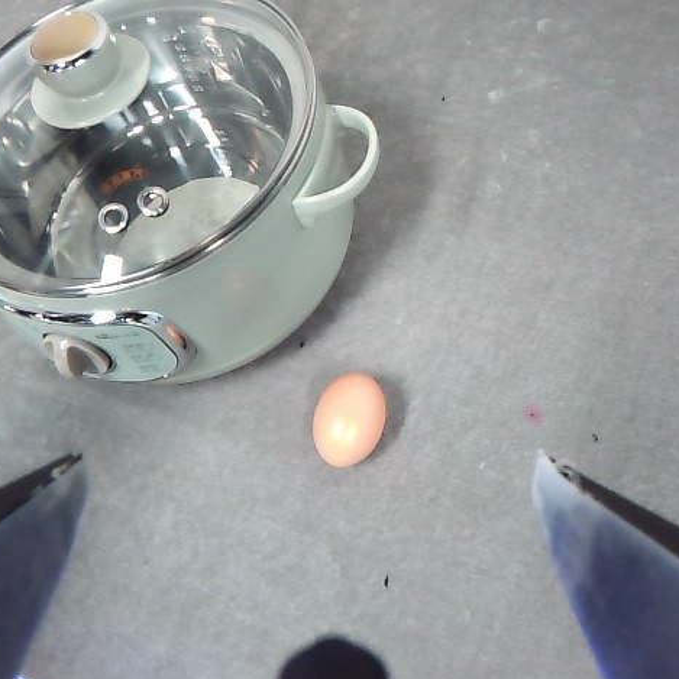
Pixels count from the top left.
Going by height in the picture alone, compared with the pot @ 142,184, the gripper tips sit lower.
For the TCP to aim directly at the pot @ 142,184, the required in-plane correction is 13.4 centimetres to the left and 0.9 centimetres up.
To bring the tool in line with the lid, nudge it left.
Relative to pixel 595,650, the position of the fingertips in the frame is higher.
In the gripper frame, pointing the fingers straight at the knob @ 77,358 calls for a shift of 14.1 centimetres to the left and 7.0 centimetres down.
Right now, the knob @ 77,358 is 28.0 centimetres from the gripper tips.
